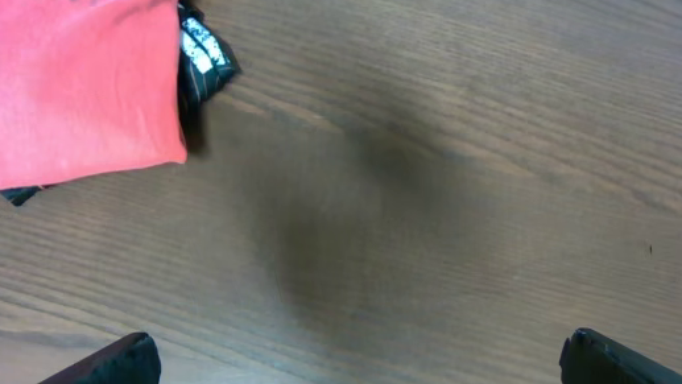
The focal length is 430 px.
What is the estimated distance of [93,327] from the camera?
0.279 meters

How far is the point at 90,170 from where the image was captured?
278 millimetres

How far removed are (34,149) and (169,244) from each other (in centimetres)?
9.7

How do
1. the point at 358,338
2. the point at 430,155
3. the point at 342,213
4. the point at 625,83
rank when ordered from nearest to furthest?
the point at 358,338 < the point at 342,213 < the point at 430,155 < the point at 625,83

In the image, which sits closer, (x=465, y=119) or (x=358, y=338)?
(x=358, y=338)

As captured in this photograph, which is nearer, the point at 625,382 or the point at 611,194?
the point at 625,382

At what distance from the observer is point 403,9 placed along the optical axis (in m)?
0.386

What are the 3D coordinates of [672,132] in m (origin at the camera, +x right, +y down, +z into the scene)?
(0.290, -0.052, 0.358)

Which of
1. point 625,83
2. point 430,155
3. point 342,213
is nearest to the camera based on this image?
point 342,213

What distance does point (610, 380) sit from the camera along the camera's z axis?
7.3 cm

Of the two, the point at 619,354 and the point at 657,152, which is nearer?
the point at 619,354

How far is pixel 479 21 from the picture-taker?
386 millimetres

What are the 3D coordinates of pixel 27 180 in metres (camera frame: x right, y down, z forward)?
(-0.195, -0.007, 0.275)

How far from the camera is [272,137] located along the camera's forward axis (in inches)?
13.15

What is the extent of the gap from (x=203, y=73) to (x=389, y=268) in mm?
195

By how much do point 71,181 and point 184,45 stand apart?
126mm

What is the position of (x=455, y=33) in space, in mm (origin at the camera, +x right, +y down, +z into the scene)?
(103, -141, 380)

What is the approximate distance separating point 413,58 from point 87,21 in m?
0.241

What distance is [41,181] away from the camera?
27.8 cm

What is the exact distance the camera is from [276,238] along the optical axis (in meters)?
0.306

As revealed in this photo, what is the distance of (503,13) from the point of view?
0.392 m

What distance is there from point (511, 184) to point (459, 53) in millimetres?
126

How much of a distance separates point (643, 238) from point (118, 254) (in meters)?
0.390
